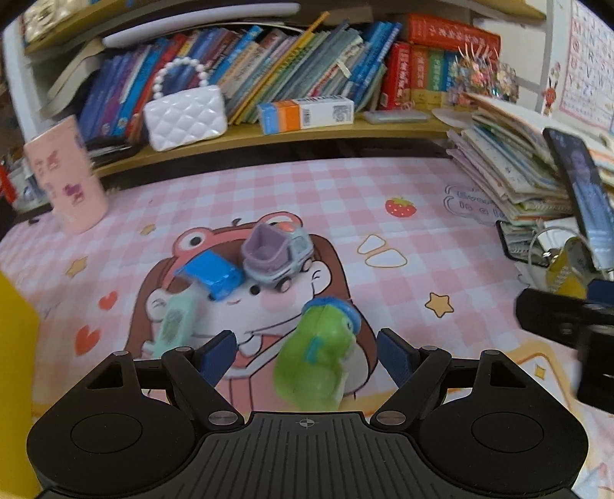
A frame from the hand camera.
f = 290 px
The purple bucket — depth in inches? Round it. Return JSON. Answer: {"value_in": 9}
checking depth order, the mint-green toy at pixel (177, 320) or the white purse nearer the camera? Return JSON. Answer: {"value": "mint-green toy"}
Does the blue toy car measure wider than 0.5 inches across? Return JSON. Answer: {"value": true}
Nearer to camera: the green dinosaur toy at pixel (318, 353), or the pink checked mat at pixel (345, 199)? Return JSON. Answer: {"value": "green dinosaur toy"}
